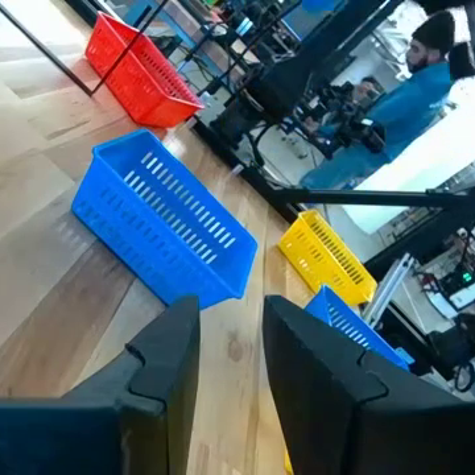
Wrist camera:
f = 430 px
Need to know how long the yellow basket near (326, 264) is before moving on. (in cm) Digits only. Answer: 15.0
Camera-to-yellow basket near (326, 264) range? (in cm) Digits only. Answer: 62.5
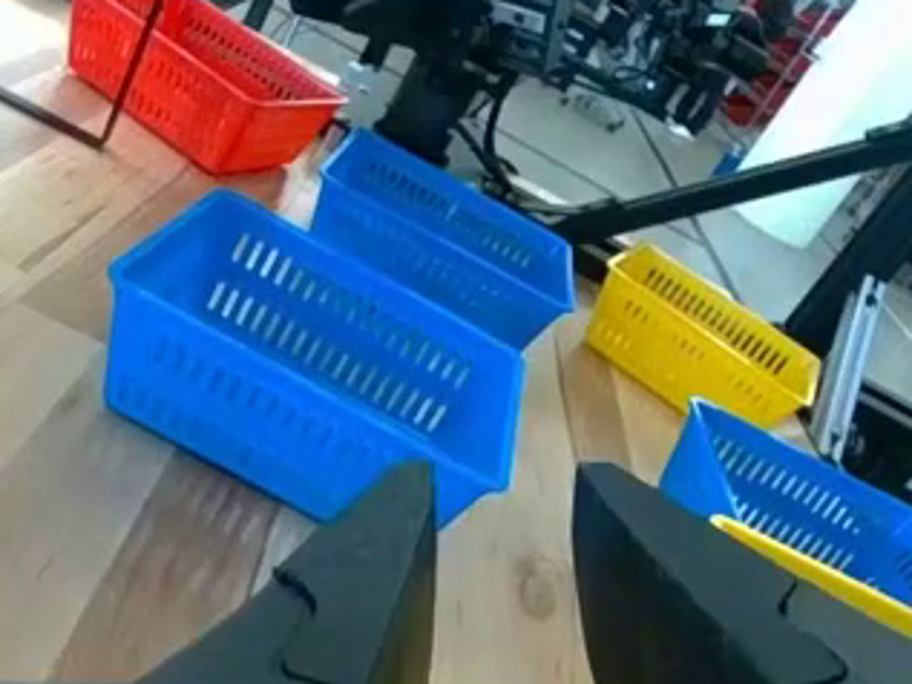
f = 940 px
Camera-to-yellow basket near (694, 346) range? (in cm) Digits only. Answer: 62.5
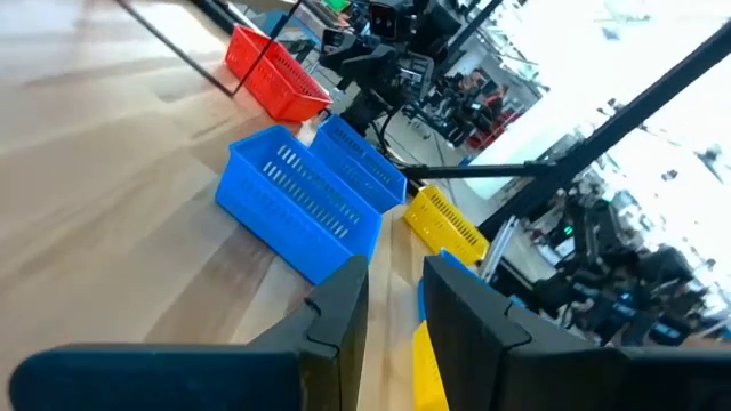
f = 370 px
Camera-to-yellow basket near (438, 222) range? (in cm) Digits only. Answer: 63.9
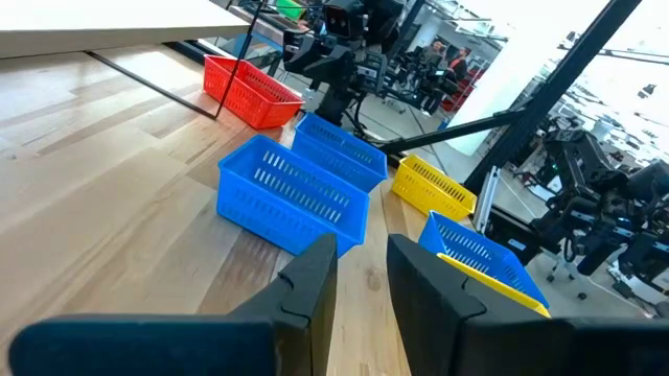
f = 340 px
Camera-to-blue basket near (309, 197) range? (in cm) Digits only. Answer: 42.5
